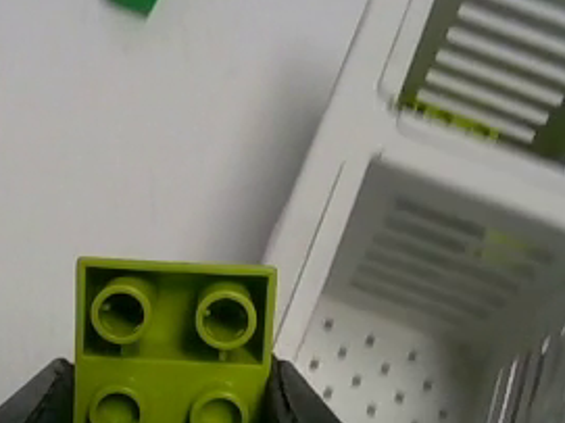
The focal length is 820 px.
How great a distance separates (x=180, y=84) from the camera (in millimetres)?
391

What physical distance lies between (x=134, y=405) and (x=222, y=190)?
0.237 m

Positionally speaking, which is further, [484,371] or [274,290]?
[484,371]

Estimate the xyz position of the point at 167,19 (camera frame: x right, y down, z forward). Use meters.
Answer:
(-0.057, -0.093, 0.406)

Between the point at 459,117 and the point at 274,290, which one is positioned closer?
the point at 274,290

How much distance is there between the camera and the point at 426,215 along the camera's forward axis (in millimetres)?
251

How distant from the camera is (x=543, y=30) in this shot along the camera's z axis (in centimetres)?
29.9

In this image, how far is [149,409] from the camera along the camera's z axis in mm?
135

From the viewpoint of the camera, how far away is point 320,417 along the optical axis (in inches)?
4.44

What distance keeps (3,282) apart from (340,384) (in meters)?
0.146

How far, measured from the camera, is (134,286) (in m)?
0.136

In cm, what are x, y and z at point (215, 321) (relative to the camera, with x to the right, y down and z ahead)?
(-1.2, 1.9, 14.0)

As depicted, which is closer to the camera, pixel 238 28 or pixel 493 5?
pixel 493 5

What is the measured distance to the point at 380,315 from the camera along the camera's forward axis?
1.061 feet

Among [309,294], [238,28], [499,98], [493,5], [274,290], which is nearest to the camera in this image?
[274,290]

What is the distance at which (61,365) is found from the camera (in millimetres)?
138

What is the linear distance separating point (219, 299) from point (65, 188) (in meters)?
0.239

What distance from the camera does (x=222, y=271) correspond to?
140 millimetres

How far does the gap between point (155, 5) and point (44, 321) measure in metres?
0.171

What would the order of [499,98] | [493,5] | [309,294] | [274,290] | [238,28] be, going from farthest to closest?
[238,28] → [499,98] → [493,5] → [309,294] → [274,290]

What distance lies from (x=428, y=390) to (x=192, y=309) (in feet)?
0.640

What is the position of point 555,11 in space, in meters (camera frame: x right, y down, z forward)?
(0.091, -0.067, 0.291)

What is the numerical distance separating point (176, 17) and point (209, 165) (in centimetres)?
8.3
